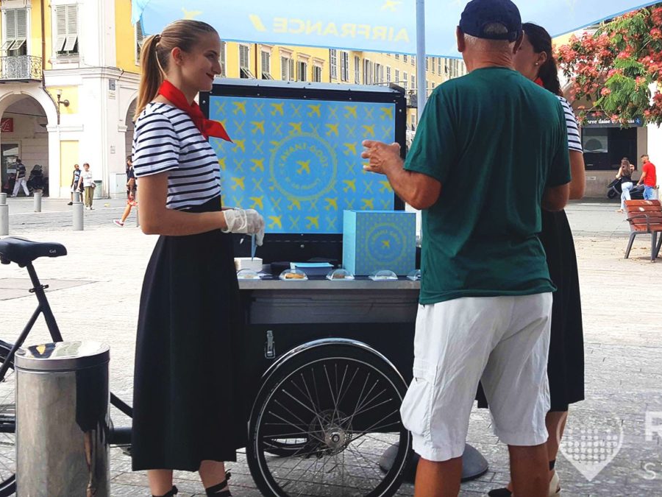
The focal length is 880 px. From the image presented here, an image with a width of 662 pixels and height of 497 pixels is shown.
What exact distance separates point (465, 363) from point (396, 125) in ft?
6.41

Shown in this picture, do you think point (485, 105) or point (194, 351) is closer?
point (485, 105)

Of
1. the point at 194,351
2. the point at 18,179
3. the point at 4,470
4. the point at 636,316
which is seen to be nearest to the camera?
the point at 194,351

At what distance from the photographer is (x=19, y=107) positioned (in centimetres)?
4602

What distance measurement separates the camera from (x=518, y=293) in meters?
2.69

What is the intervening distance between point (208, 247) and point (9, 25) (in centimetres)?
4192

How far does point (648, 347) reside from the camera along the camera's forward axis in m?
7.10

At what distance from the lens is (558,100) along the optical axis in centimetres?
313

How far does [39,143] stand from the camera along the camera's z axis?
46.1m

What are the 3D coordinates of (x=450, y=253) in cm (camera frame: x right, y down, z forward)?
(37, 2, 269)

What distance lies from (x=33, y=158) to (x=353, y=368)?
1795 inches

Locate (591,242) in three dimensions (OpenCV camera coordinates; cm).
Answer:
(504, -11, 1700)

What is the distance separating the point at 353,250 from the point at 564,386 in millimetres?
1027

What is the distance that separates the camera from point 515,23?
2756 millimetres

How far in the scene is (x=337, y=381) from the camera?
11.8 feet

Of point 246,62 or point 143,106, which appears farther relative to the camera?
point 246,62

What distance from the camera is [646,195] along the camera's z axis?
2259 cm

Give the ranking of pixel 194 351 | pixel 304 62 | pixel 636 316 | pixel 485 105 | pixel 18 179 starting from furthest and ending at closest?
pixel 304 62
pixel 18 179
pixel 636 316
pixel 194 351
pixel 485 105

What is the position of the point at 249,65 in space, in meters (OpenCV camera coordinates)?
(-4.46, -10.00, 48.37)

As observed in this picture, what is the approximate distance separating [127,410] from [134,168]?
1193 millimetres

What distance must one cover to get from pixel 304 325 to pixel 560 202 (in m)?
1.14

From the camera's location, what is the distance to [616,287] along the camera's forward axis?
10.8 metres

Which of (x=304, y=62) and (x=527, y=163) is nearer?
(x=527, y=163)
